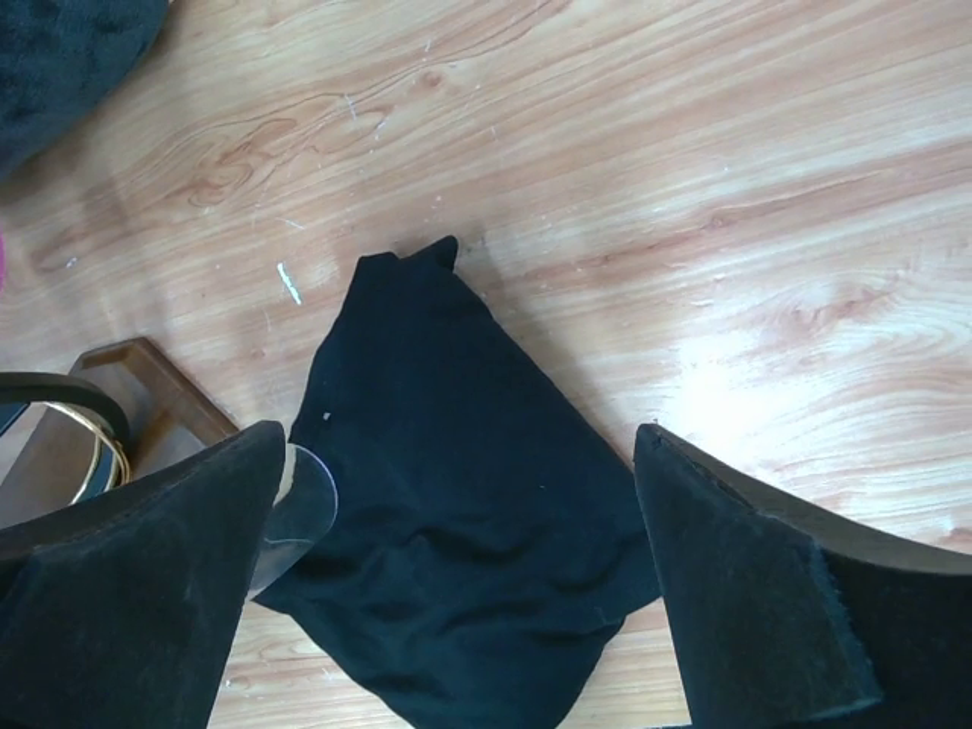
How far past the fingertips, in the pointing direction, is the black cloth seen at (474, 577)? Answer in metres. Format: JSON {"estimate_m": 0.027}
